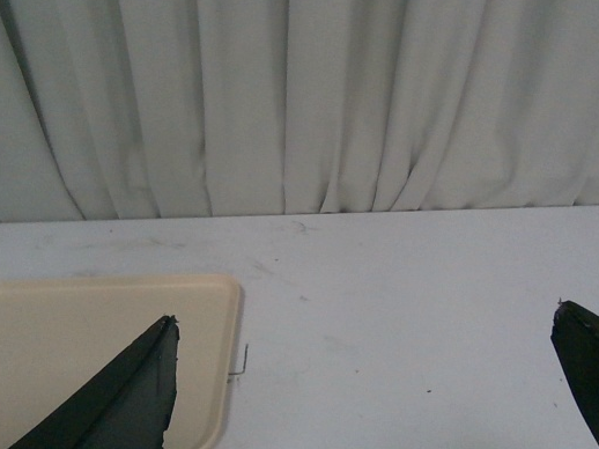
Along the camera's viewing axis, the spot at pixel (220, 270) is 21.5 inches out.
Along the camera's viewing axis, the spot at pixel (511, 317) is 18.4 inches out.
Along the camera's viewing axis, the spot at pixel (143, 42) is 18.8 inches out.
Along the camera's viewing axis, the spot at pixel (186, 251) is 22.7 inches out.
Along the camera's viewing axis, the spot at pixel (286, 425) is 14.6 inches out.
